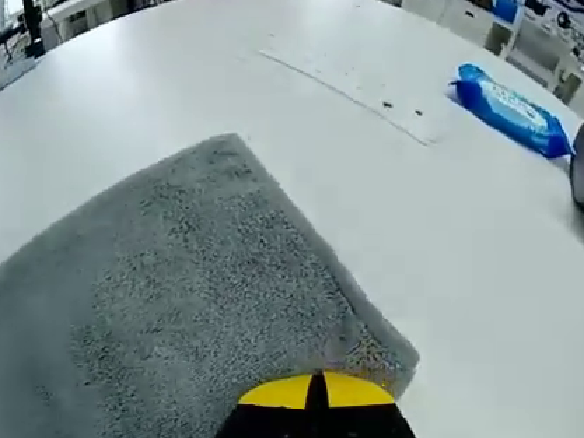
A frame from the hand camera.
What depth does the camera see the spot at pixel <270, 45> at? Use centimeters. 34.6
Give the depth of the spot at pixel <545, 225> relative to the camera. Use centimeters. 19.5
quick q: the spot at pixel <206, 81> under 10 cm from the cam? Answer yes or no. No.
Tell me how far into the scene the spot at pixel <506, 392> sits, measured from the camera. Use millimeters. 114
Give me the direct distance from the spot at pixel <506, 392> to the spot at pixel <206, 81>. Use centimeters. 35.7
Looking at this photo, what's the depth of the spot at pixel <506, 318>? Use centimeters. 14.3
